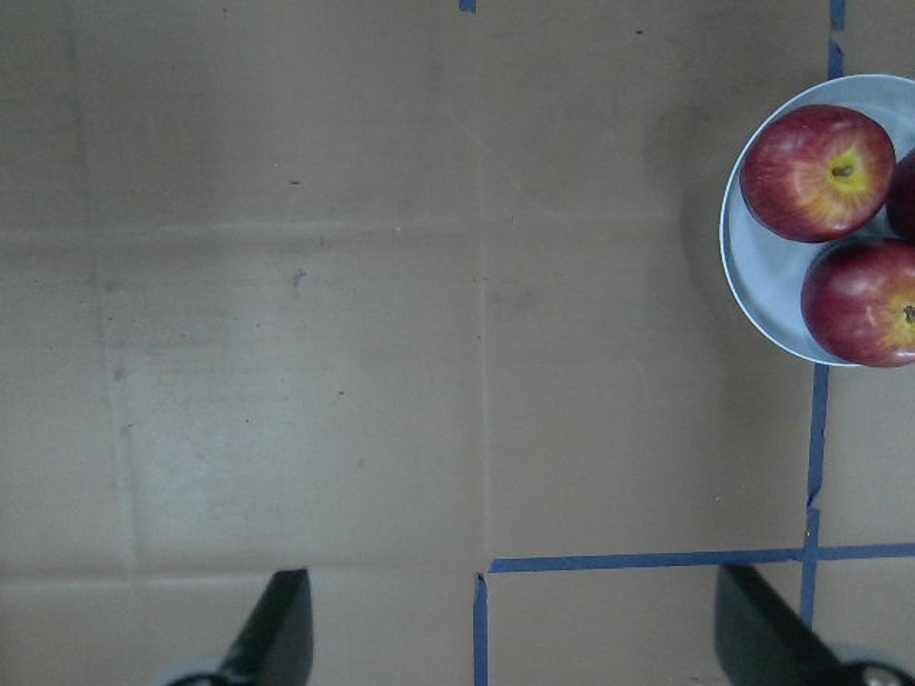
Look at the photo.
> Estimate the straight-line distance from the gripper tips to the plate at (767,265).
0.360 metres.
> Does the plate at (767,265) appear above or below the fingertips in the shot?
Above.
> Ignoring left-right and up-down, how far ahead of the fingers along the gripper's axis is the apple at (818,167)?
0.225 metres.
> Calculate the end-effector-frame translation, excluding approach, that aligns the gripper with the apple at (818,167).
Right: 0.186 metres, up: 0.134 metres.
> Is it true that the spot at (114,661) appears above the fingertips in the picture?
No.
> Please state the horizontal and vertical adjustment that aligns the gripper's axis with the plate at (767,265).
Right: 0.190 metres, up: 0.081 metres.
